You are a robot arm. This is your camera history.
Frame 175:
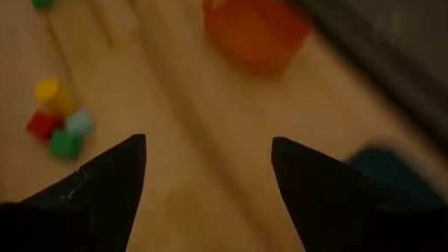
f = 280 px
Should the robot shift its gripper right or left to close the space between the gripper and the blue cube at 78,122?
left
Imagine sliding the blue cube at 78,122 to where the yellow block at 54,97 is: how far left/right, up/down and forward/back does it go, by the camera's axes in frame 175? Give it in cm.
left 2.1, then up 3.3, then back 2.5
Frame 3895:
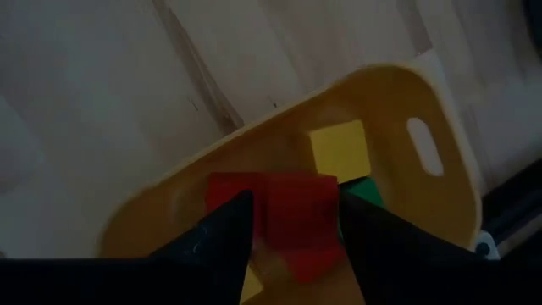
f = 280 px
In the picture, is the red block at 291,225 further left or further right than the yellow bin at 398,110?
left
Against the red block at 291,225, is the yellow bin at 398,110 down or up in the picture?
up
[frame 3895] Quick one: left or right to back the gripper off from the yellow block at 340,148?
left
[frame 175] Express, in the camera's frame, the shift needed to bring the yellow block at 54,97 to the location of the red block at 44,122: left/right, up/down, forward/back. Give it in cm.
left 1.9, then down 3.2, then forward 1.1
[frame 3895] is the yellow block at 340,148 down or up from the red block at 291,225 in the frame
up
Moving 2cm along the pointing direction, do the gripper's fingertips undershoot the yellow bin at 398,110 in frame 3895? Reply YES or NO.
YES
